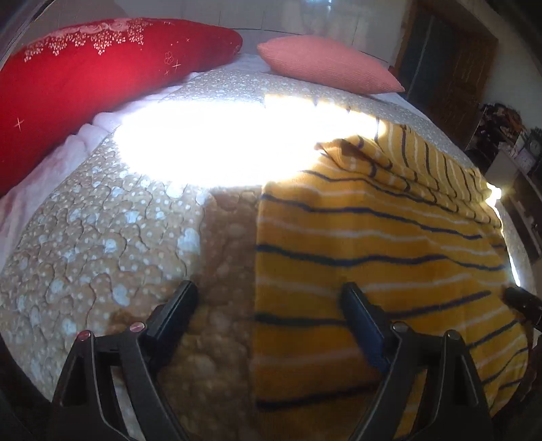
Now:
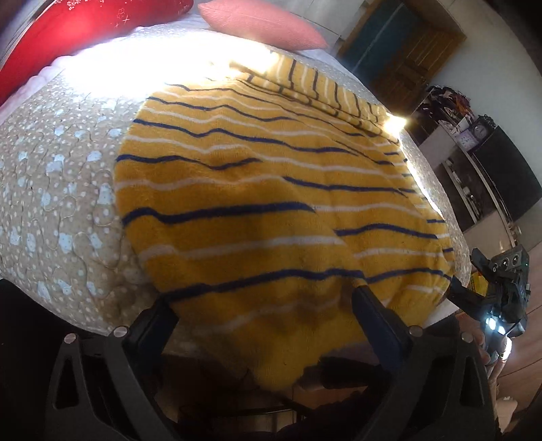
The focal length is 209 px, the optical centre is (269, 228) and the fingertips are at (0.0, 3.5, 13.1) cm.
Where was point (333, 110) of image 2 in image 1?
[453, 204]
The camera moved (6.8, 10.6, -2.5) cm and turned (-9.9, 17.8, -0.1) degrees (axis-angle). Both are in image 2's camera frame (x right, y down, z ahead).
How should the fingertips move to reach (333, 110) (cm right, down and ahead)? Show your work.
Same point in image 1: (453, 204)
Lens distortion: too large to triangulate
Depth by eye: about 25.5 cm
Right of the camera: about 9.2 cm
Down from the camera: about -16.9 cm
Offset = (right, down, depth) - fingertips = (9.2, -16.9, 25.5) - (0.0, 3.5, 13.1) = (9.2, -20.4, 12.4) cm
Is that point where the fingertips would close? no
